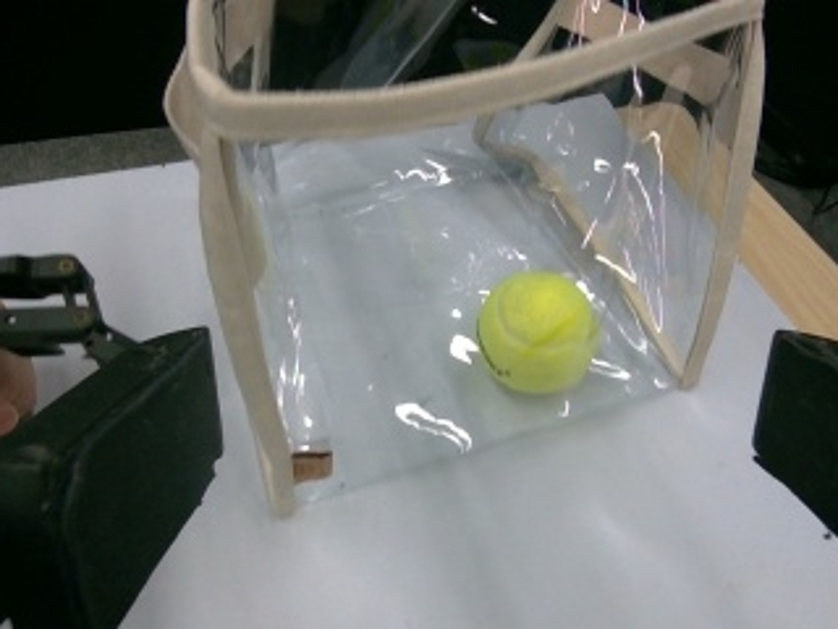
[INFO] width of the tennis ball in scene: 6.3 cm
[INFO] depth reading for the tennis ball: 28.4 cm
